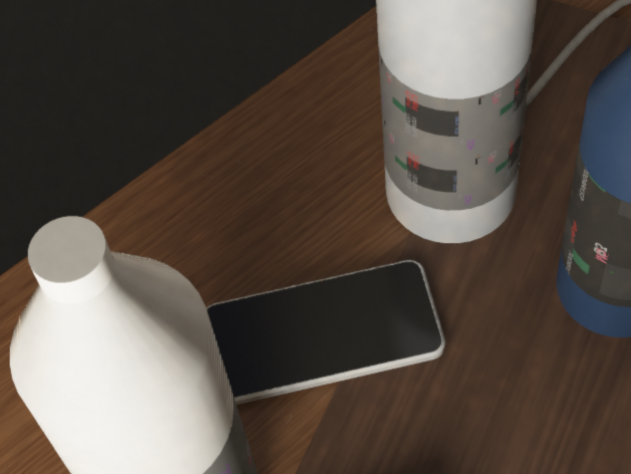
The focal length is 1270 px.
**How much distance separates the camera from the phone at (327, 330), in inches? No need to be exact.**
31 inches or so.

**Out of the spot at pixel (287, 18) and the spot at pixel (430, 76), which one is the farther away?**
The spot at pixel (287, 18).

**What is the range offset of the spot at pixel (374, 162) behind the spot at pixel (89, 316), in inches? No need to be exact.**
My estimate is 15 inches.

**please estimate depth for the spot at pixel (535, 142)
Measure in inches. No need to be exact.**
I'd estimate 34 inches.

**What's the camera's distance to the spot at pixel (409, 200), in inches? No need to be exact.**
Somewhere near 32 inches.

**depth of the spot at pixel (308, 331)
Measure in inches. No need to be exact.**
The depth is 31 inches.

